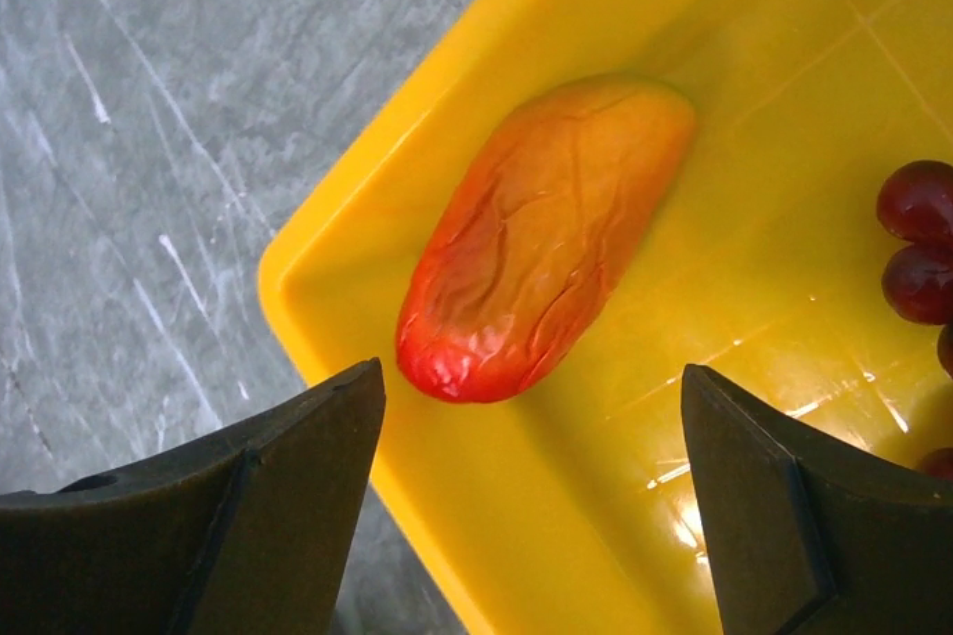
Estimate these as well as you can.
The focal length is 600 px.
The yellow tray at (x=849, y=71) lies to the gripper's right.
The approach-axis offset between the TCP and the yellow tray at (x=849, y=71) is 6.2 centimeters.
